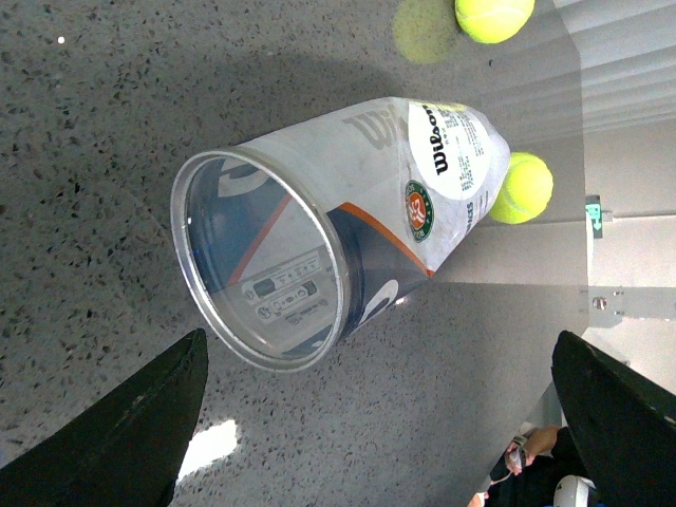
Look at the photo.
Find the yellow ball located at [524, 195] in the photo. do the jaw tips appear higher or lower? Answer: lower
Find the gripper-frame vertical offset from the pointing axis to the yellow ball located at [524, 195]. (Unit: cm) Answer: 7.1 down
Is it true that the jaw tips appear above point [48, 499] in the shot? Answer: yes
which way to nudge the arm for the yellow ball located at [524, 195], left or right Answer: right
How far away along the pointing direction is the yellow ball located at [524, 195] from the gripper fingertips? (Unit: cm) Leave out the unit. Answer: 28.0
